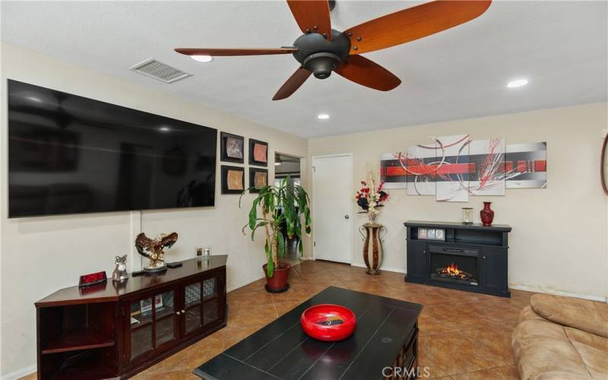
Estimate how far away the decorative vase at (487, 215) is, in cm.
378.1
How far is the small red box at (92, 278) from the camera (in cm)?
226.6
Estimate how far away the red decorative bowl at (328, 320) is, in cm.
167.7
